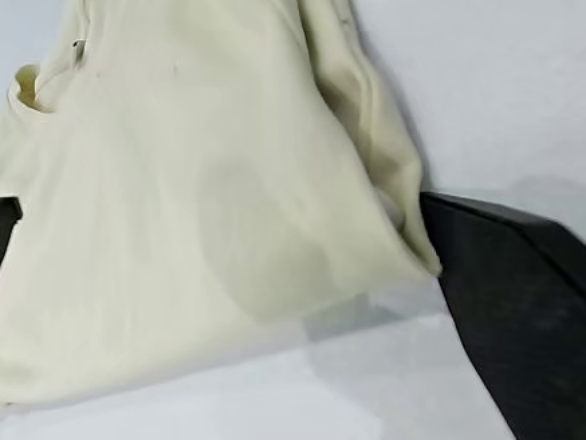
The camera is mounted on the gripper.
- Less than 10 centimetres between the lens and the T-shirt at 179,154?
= no
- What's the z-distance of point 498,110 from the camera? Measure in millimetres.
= 99
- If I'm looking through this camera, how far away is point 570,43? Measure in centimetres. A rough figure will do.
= 9
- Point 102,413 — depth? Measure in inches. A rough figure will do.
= 7
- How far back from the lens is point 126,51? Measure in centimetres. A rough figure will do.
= 18
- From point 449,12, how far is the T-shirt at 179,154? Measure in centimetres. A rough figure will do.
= 9
